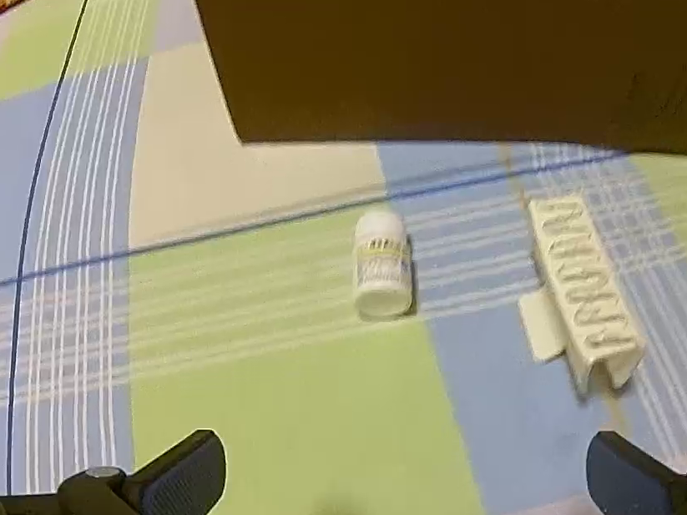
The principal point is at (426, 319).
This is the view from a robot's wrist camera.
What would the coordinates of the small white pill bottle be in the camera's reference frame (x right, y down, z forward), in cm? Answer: [-1.1, -0.9, 27.5]
